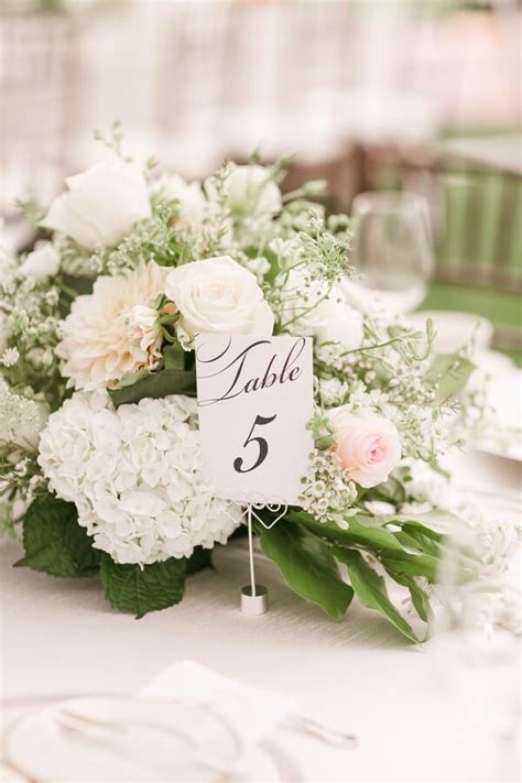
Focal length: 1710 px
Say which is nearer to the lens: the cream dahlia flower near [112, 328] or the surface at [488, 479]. The cream dahlia flower near [112, 328].
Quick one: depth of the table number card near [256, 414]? 1.64 metres.
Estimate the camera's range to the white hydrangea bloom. 1.62 metres.
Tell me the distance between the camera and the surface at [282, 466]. 1.63 metres.
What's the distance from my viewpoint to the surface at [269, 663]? 1.59 metres.
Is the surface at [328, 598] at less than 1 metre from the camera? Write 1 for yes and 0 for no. 0
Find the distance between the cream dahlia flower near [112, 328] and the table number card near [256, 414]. 0.16 metres.
